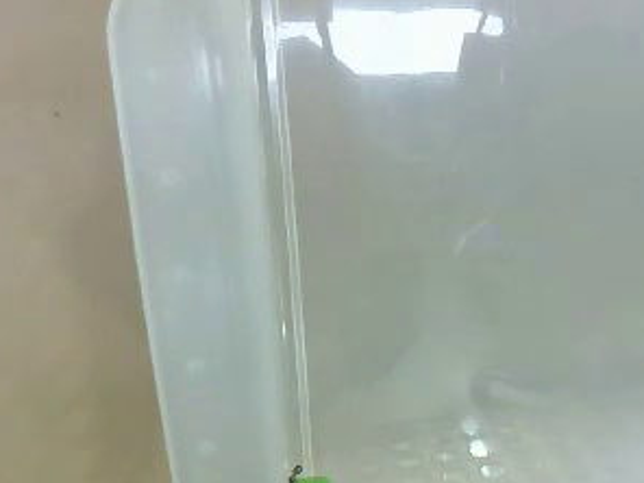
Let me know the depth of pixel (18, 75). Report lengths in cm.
16.6 centimeters.
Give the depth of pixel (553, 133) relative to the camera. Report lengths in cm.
The camera is 18.7 centimeters from pixel (553, 133).
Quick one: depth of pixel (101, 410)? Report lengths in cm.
About 19.0 centimeters from the camera.
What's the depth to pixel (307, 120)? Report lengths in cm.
I'd say 18.5 centimeters.
